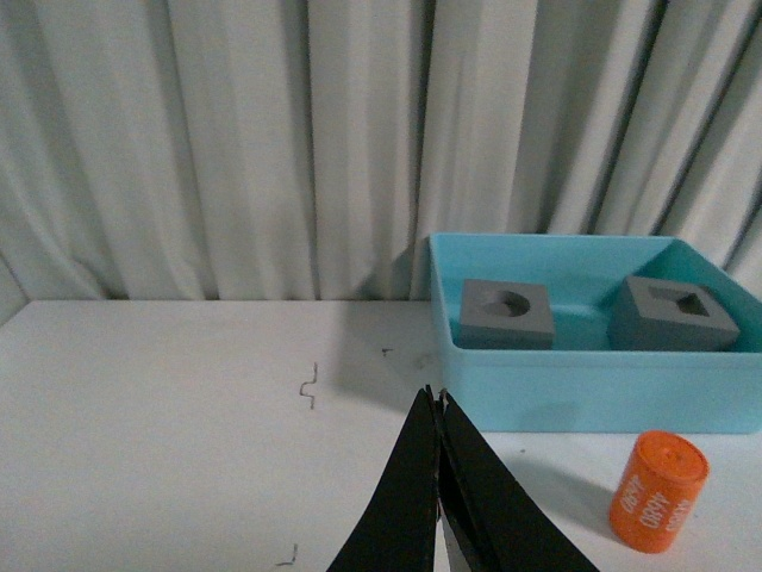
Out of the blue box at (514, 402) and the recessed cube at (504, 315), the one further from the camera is the recessed cube.
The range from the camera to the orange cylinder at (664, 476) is 308 mm.
